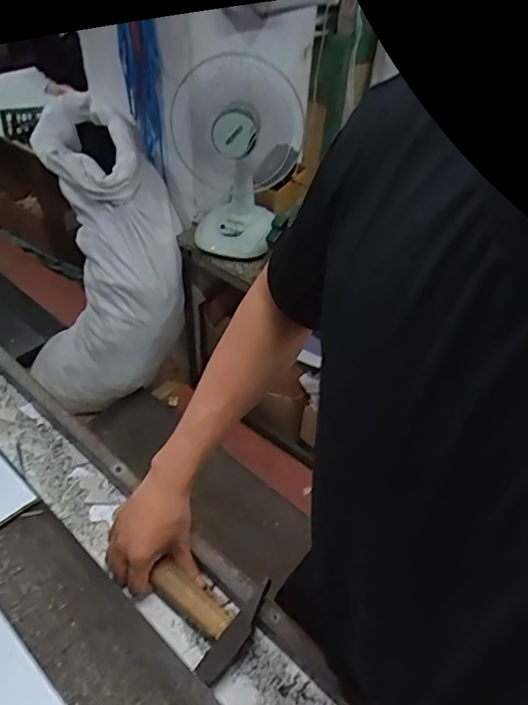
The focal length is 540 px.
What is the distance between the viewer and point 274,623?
0.571 metres

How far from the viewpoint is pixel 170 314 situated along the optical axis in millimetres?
1700

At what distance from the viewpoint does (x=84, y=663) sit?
528 millimetres

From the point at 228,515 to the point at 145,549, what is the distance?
37.31 inches

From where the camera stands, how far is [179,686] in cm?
52.1

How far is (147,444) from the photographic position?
1.819m

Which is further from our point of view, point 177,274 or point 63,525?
point 177,274

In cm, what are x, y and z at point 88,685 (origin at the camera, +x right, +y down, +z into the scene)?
(-16.8, 31.9, 51.3)

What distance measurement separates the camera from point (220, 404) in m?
0.568

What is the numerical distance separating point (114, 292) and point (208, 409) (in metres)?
1.128

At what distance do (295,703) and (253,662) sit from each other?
57 millimetres

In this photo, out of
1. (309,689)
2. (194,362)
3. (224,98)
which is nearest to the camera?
(309,689)

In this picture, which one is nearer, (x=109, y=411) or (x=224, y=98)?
(x=224, y=98)

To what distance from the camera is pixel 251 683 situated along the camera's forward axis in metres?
0.549

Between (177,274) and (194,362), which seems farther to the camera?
(194,362)

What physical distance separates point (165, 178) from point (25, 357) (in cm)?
101.3

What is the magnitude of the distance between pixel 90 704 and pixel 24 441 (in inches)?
14.37

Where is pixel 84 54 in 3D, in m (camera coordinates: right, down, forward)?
(-0.550, -0.913, 1.643)

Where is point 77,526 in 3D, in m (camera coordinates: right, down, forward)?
(-0.230, 0.215, 0.660)

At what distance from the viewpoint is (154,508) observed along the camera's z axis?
0.576m

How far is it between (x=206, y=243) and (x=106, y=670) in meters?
1.274

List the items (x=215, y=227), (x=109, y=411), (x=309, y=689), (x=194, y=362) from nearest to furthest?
(x=309, y=689), (x=215, y=227), (x=109, y=411), (x=194, y=362)

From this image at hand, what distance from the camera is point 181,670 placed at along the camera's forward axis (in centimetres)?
53.4
